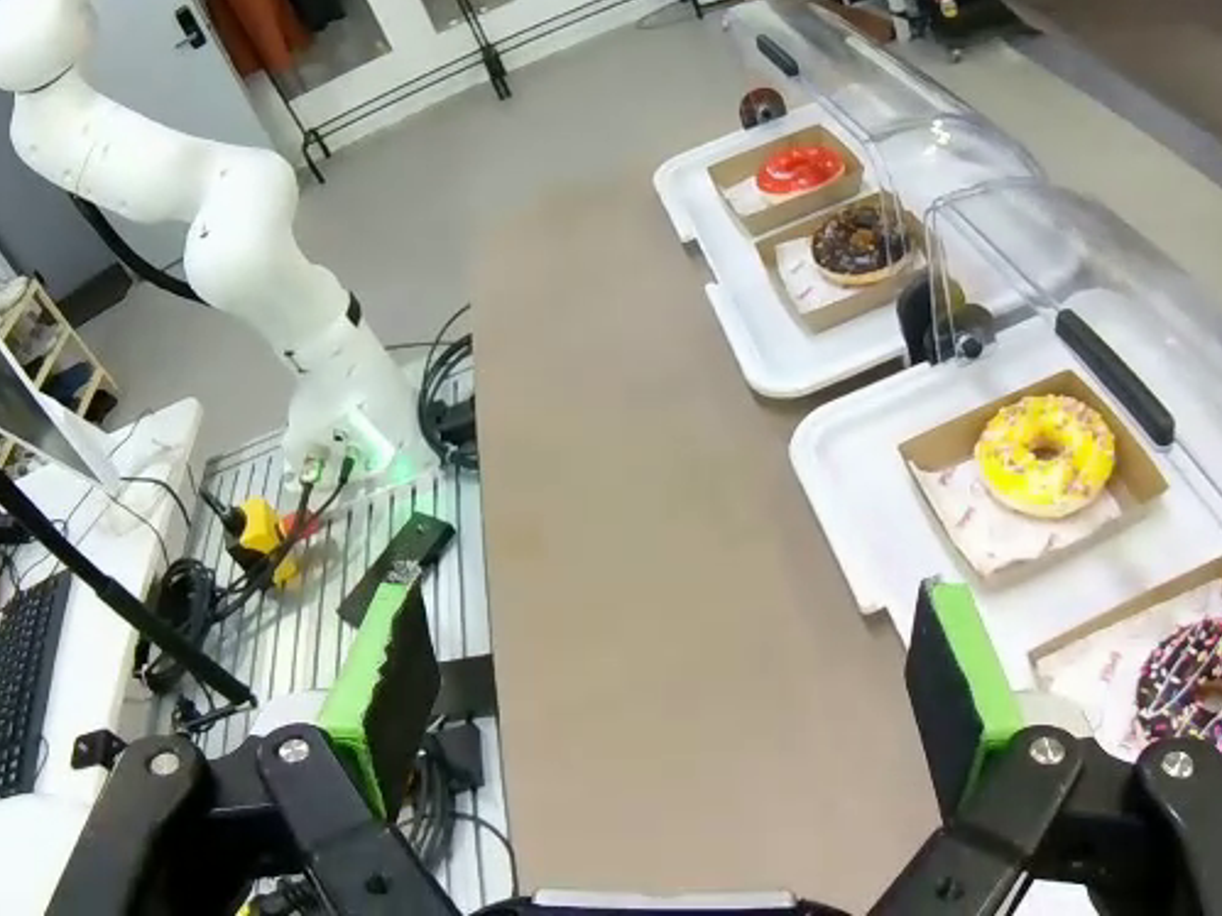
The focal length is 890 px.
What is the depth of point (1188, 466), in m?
0.513
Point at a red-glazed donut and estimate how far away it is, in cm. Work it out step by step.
Pixel: (794, 170)
Edges: (758, 176), (843, 162)
Size in the image = sqrt((843 - 758)^2 + (176 - 162)^2) = 86 px
Real size: about 9.2 cm
Depth = focal length * real size / size in the image = 890 * 9.2 / 86 = 95.2 cm
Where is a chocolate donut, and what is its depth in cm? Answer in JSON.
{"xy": [1218, 682], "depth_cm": 38.0}
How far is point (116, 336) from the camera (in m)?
3.768
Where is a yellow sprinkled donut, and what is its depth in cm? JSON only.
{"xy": [1049, 449], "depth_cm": 55.9}
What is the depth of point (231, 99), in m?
3.745
